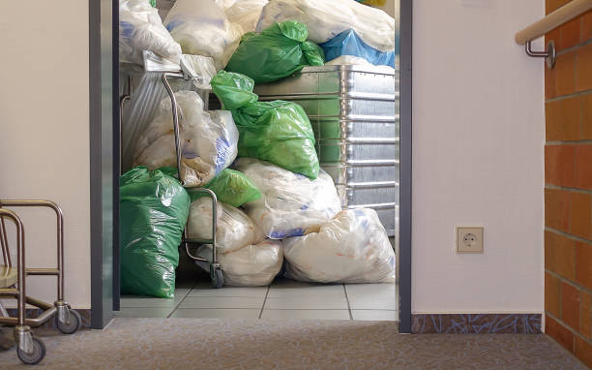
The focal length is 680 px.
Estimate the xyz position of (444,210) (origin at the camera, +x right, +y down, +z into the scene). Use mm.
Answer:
(483, 83, 2201)

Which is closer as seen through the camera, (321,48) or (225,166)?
(225,166)

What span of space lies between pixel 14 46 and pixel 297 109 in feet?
4.94

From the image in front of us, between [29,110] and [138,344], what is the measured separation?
85cm

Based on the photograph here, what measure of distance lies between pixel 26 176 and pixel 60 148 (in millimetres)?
146

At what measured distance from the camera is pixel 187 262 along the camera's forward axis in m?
3.46

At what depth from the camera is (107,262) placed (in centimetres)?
229

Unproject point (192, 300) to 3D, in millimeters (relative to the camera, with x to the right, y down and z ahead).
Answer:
(-419, 470, 2748)

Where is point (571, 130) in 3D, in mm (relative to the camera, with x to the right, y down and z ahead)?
(804, -160, 1976)

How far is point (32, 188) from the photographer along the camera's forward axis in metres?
2.23

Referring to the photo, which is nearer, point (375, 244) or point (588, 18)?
point (588, 18)

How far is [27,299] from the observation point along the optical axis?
212 cm

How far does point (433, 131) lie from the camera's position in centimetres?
219

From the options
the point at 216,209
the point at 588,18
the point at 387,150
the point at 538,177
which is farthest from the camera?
the point at 387,150

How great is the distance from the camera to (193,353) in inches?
78.9

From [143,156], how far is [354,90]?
3.95 ft

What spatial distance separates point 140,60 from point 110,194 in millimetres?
863

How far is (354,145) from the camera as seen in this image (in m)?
3.71

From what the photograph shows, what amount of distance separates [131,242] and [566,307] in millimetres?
1664

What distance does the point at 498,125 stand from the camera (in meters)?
2.20

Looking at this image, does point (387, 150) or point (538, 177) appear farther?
point (387, 150)

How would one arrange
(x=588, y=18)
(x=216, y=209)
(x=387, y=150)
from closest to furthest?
(x=588, y=18) < (x=216, y=209) < (x=387, y=150)

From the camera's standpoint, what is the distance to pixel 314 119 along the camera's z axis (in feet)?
12.1
